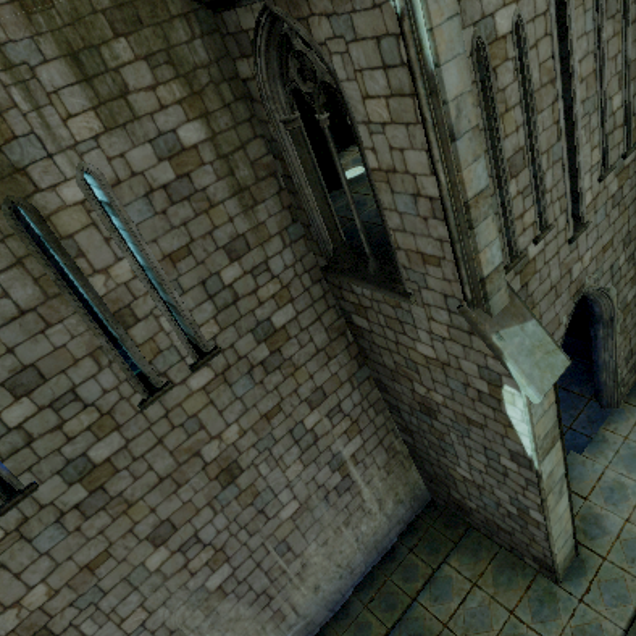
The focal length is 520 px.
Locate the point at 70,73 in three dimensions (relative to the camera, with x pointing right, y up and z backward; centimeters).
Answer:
(-314, 317, -700)

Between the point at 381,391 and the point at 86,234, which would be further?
the point at 381,391

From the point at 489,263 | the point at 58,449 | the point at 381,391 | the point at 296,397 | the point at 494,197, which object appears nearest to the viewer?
the point at 489,263

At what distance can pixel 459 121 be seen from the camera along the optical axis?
19.3 ft

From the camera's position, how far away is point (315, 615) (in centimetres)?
1197

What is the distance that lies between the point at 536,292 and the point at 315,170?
456 cm

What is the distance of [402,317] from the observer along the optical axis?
899 cm

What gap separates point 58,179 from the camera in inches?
287

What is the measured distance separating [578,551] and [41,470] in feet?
35.2

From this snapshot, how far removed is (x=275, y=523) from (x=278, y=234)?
19.2ft

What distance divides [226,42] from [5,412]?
6.22 meters

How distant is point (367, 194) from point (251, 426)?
7.35m

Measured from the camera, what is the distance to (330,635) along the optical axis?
1193 centimetres

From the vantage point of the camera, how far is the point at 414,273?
311 inches

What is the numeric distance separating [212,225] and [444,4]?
16.3 ft

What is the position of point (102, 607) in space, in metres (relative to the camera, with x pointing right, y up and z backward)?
(-3.44, -4.73, -9.21)

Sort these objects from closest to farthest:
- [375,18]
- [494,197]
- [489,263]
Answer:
[375,18]
[489,263]
[494,197]

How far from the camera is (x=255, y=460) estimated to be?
10.3 meters

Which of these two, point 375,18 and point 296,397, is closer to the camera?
point 375,18

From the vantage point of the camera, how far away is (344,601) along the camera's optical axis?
40.7 feet

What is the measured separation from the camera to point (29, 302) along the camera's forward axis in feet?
24.7

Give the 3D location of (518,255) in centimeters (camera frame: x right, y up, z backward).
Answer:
(341, 105, -830)

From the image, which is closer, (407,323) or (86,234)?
(86,234)
